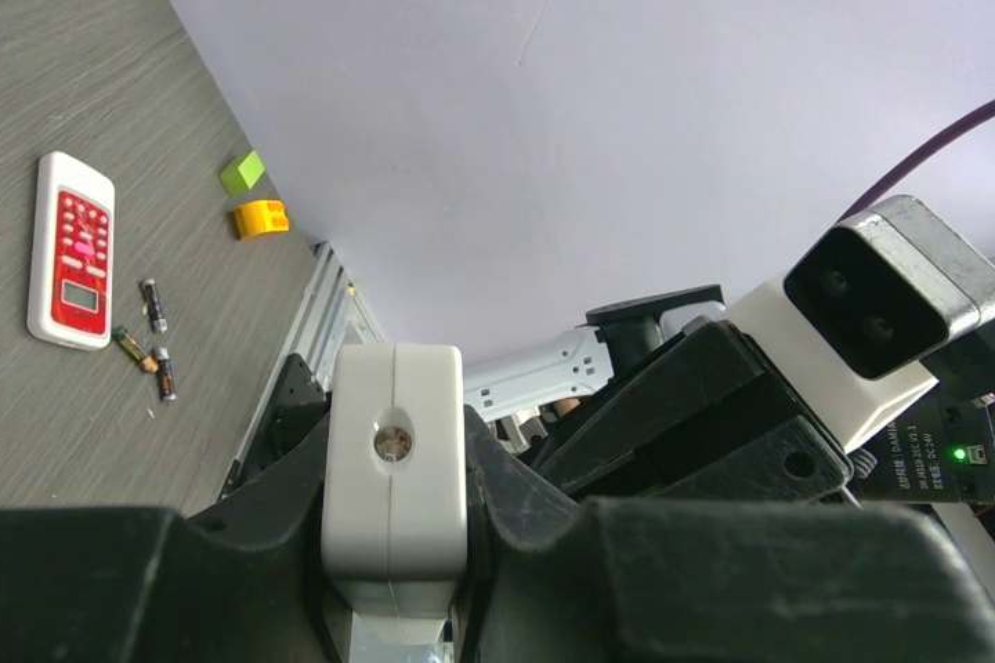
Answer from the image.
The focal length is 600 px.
Is the breadth of the remote smaller than 20 mm?
[a] No
[b] Yes
=> [a] No
Estimate how far from the lens the remote is.
[a] 389 mm
[b] 1794 mm
[c] 835 mm
[d] 3855 mm
=> [a] 389 mm
Straight-line distance, the green block at column 241, row 173 to the remote at column 71, row 286?
[a] 115 mm
[b] 261 mm
[c] 173 mm
=> [b] 261 mm
what depth is the green block at
[a] 608 mm
[b] 1054 mm
=> [a] 608 mm
